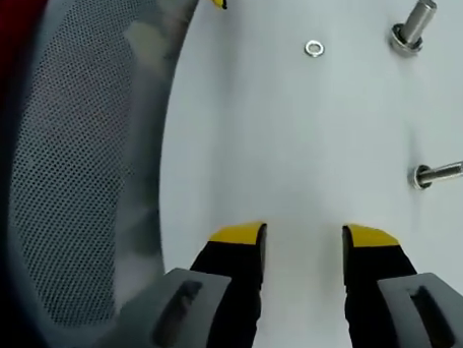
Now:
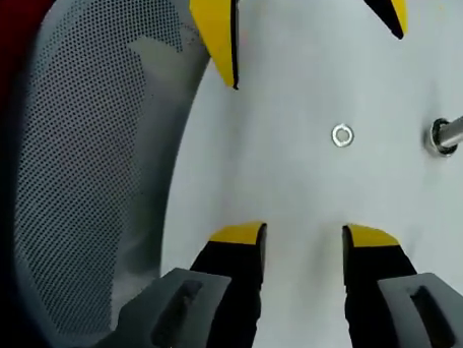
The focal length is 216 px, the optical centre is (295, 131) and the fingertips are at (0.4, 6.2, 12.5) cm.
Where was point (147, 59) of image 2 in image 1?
[134, 42]
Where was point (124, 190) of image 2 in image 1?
[117, 175]
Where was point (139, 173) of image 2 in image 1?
[131, 154]
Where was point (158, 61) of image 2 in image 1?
[143, 44]
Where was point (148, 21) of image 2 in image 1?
[134, 10]
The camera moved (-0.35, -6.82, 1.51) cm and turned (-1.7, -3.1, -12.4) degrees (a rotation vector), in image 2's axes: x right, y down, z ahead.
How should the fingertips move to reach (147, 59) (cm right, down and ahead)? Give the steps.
Same point in image 1: (134, 42)
Lens distortion: too large to triangulate
Depth by eye ≈ 16.4 cm
Right of the camera ≈ -14.3 cm
Down from the camera ≈ -7.0 cm
Offset = (right, down, depth) − fingertips = (-14.3, -7.0, 16.4) − (0.4, 6.2, 12.5) = (-14.7, -13.2, 3.9) cm
Between the fingers? no
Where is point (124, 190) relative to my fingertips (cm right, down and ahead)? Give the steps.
Same point in image 1: (117, 175)
Lens distortion: too large to triangulate
Depth by eye ≈ 15.4 cm
Right of the camera ≈ -16.6 cm
Down from the camera ≈ 5.7 cm
Offset = (right, down, depth) − fingertips = (-16.6, 5.7, 15.4) − (0.4, 6.2, 12.5) = (-17.0, -0.5, 2.9) cm
Between the fingers? no
